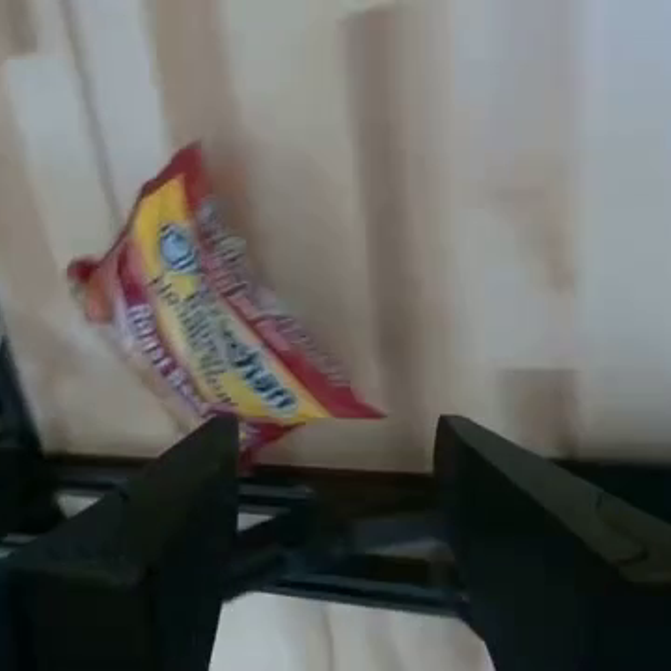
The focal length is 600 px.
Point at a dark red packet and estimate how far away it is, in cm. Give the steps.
Position in the image: (220, 345)
Endpoints: (131, 212), (281, 434)
Apparent size = √((281 − 131)² + (434 − 212)²) = 268 px
Physical size ≈ 11.9 cm
Distance from the camera = focal length × physical size ÷ apparent size = 600 × 11.9 ÷ 268 = 26.6 cm
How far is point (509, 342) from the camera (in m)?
0.271
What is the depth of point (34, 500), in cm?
38.3
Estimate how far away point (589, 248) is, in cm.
24.6
